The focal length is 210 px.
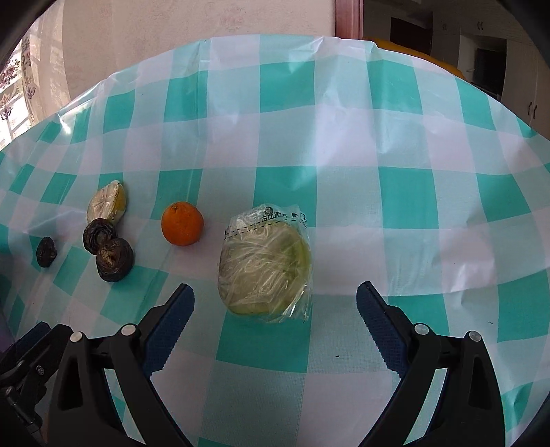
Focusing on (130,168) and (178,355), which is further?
(130,168)

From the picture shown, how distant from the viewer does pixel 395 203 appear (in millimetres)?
163

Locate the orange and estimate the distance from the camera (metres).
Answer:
(182, 224), 0.160 metres

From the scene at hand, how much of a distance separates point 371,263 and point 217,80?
0.23m

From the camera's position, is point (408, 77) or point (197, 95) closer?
point (408, 77)

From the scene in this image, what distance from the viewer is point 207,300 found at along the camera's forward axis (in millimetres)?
141

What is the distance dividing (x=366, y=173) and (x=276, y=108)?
10.6 cm

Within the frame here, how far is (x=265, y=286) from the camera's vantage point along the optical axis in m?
0.11

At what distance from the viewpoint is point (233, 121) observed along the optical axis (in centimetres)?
19.4

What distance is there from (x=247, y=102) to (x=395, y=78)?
155mm

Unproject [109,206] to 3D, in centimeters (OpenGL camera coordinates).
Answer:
(-18.3, 2.4, -17.8)

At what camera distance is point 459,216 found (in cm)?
14.3

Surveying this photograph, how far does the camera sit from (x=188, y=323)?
0.13 meters

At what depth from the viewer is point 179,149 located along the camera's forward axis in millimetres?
205

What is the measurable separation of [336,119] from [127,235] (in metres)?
0.24

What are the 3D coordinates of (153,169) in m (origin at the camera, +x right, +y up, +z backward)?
(-0.142, 0.069, -0.208)

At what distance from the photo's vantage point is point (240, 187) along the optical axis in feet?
0.64

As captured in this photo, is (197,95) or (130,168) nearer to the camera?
(197,95)
